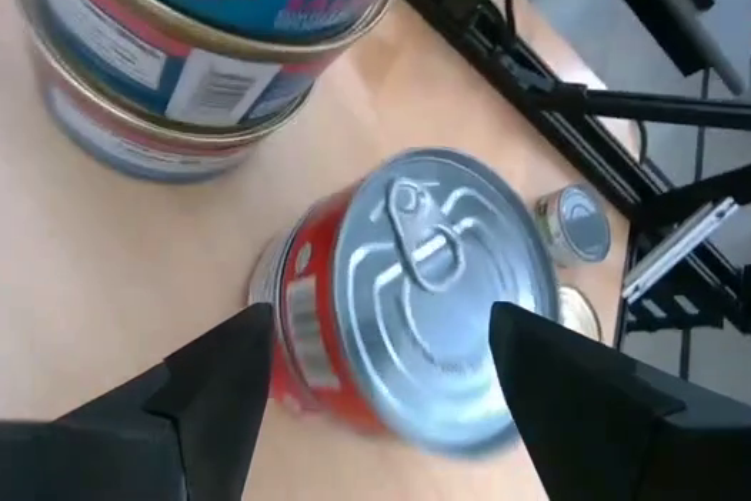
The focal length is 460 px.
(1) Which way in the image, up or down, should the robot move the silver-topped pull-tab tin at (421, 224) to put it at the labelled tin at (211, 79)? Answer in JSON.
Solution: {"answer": "up"}
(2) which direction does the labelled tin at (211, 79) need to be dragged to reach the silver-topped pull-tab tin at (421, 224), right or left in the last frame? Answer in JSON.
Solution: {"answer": "right"}
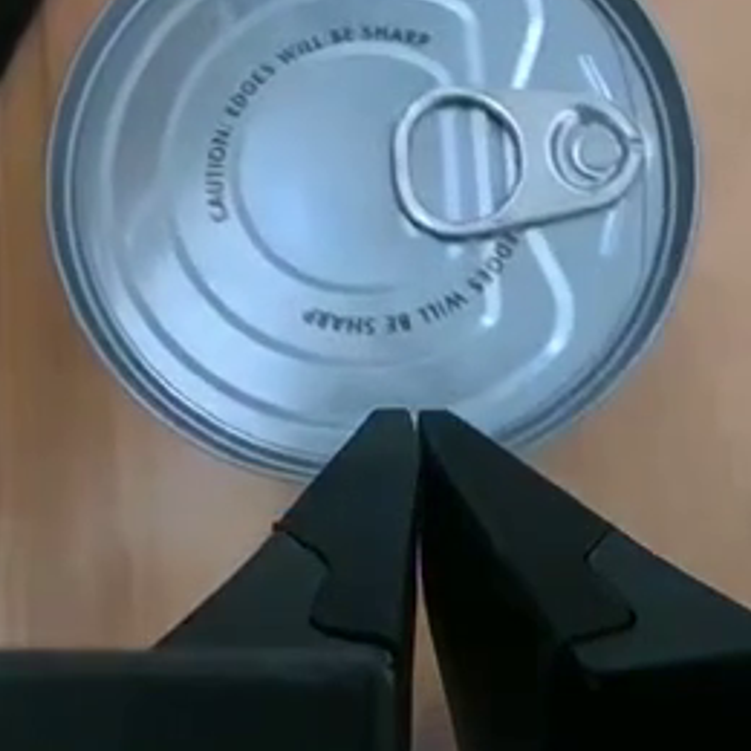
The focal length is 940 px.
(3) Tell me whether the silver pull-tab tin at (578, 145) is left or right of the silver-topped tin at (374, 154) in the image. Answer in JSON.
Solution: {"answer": "right"}
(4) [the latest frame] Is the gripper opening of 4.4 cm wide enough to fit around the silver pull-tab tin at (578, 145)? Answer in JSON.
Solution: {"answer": true}
